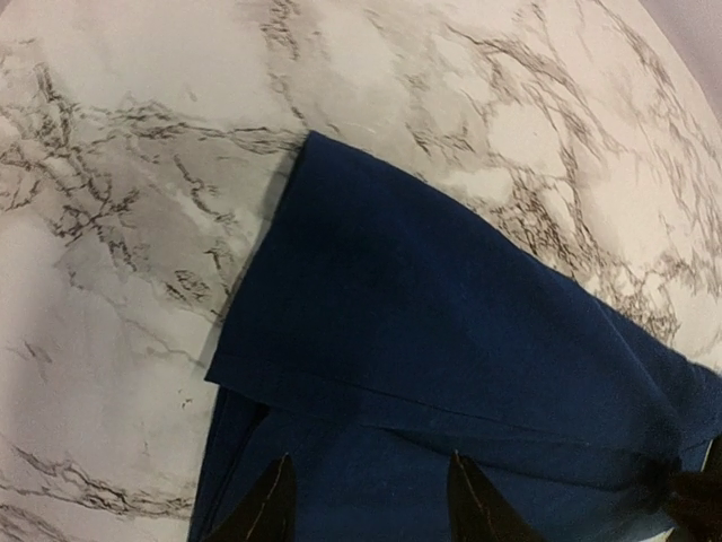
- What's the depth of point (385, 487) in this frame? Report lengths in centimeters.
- approximately 15.9 cm
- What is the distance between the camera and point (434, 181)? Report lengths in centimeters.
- approximately 16.3 cm
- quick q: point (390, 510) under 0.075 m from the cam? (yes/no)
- no
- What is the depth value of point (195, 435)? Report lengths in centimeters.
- approximately 13.4 cm
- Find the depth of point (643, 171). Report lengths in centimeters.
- approximately 22.8 cm
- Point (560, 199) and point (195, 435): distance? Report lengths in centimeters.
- approximately 21.6 cm
